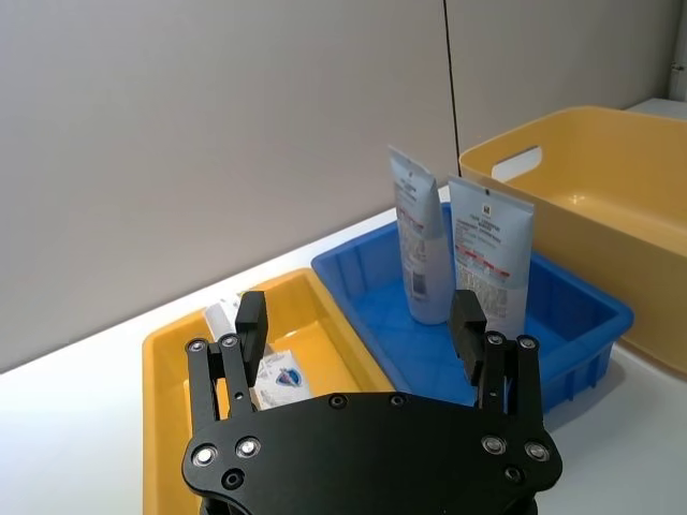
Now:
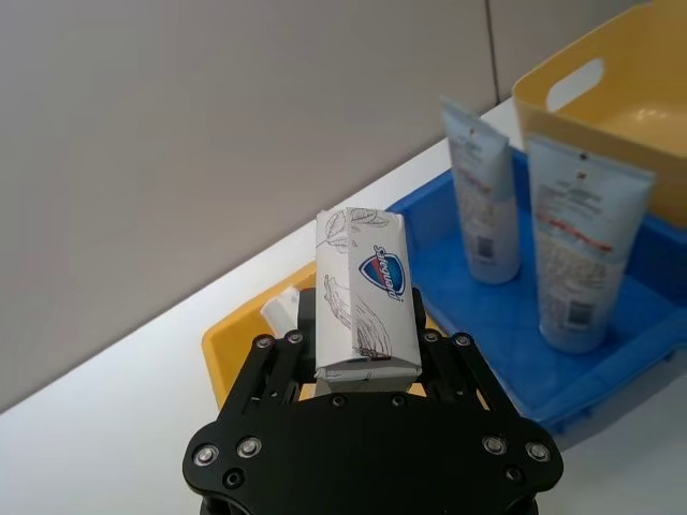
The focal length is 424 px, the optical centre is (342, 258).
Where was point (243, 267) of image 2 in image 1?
[203, 290]
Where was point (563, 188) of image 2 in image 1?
[474, 221]
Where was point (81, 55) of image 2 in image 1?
[94, 72]
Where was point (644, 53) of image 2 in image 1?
[574, 146]
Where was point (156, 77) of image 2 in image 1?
[156, 103]
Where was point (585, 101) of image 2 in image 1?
[525, 179]
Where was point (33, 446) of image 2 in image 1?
out of view
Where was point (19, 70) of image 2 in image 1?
[37, 75]
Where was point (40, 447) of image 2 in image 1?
out of view
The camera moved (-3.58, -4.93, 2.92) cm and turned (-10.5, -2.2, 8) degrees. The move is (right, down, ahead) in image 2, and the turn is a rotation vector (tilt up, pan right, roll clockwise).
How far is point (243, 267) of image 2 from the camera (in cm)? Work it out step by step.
In image 1: (203, 290)
Lens distortion: small
Without the rotation = (203, 290) rotated by (10.5, 2.2, -8) degrees = (221, 230)
Shift in y = 230 − 267 = -37 px
Pixels from centre = 230 − 258 = -28 px
Depth = (focal length × move down − pixels from centre × move ahead) / shift = (424 × (-4.93) − (-28) × 2.92) / (-37) = (-2090.32 − (-81.76)) / (-37) = -2008.56 / (-37) = 54.3 cm
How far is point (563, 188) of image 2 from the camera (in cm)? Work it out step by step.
In image 1: (474, 221)
Lens distortion: small
Without the rotation = (474, 221) rotated by (10.5, 2.2, -8) degrees = (485, 119)
Shift in x = 485 − 563 = -78 px
Pixels from centre = 485 − 342 = 143 px
Depth = (focal length × move right − pixels from centre × move ahead) / shift = (424 × (-3.58) − 143 × 2.92) / (-78) = (-1517.92 − 417.56) / (-78) = -1935.48 / (-78) = 24.8 cm
